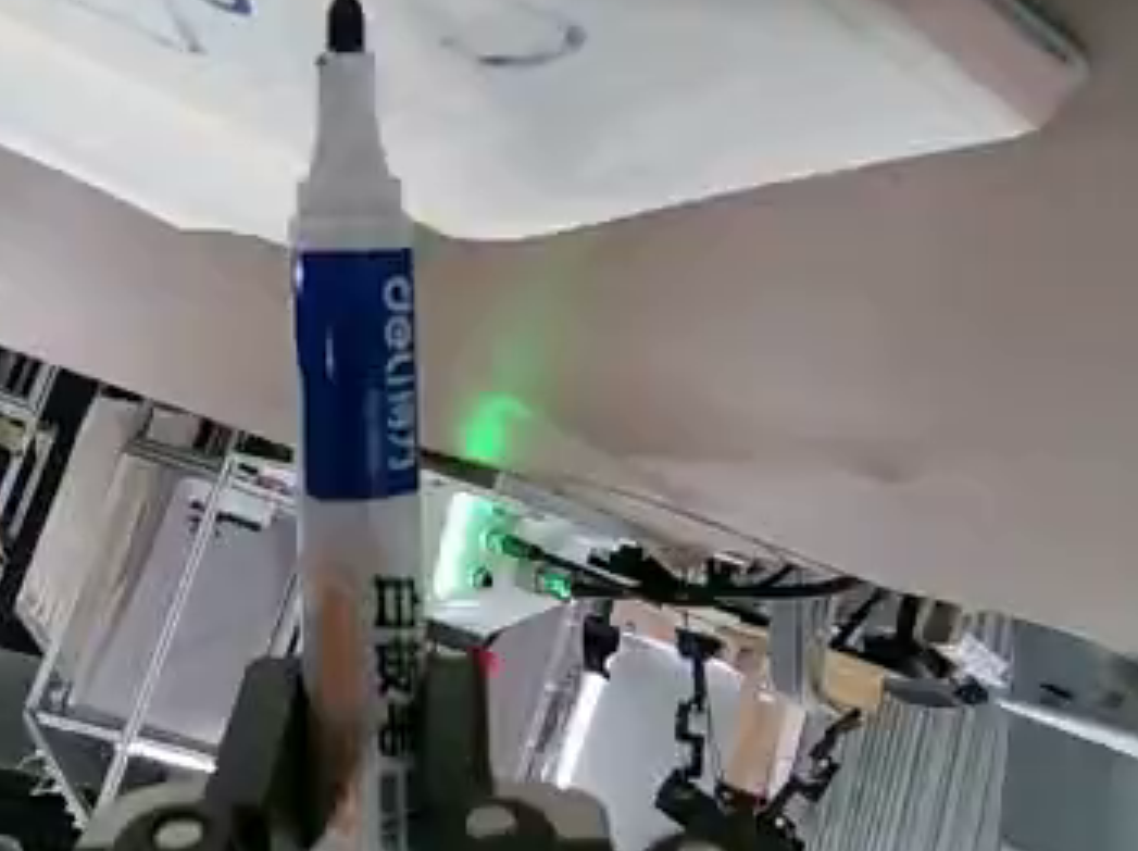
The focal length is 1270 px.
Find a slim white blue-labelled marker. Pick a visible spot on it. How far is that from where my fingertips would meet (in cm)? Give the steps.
Where the fingertips would meet: pixel (375, 708), depth ≈ 15.6 cm
Slim white blue-labelled marker: pixel (357, 324), depth ≈ 12.6 cm
Forward = object depth - fingertip depth = 12.6 - 15.6 = -3.0 cm
Right of the fingertips ≈ 0.0 cm
Down from the fingertips ≈ -4.9 cm
Total distance = sqrt(forward^2 + right^2 + down^2) = sqrt((-3.0)^2 + 0.0^2 + (-4.9)^2) = 5.7 cm
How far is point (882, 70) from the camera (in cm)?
14.5
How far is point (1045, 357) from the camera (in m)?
0.26
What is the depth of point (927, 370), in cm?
29.4
